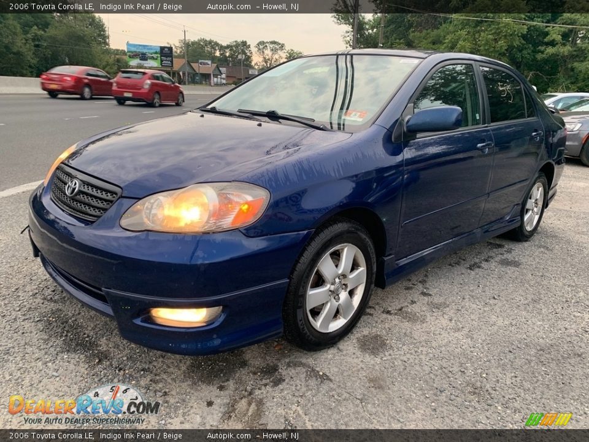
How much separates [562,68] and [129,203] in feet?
108

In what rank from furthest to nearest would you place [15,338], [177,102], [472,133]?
1. [177,102]
2. [472,133]
3. [15,338]

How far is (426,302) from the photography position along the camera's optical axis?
9.93 feet

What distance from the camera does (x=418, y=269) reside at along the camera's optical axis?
9.58 feet

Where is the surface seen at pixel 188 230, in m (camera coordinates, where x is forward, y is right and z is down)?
(1.84, -0.44, 0.04)

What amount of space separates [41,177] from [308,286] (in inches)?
184

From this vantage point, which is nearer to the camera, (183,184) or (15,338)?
(183,184)

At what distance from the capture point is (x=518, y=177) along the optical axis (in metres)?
3.78

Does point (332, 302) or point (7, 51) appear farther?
point (7, 51)

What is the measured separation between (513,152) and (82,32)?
196 feet

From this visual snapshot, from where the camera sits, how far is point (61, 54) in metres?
49.1

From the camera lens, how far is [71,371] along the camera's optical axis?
2.10 m

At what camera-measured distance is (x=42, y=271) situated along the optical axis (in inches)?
120

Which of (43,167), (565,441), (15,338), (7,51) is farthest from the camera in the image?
(7,51)

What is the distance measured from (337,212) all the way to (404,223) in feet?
2.02

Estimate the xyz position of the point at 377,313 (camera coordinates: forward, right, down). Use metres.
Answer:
(2.84, 0.53, 0.59)

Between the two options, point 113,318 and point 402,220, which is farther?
point 402,220

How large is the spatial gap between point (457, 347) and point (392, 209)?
87 centimetres

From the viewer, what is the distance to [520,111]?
384cm

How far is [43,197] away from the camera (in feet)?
7.93

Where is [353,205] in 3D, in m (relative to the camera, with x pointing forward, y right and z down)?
(2.26, 0.30, -0.08)

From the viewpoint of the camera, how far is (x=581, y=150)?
891 centimetres

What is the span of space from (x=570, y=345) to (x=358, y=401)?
146 cm
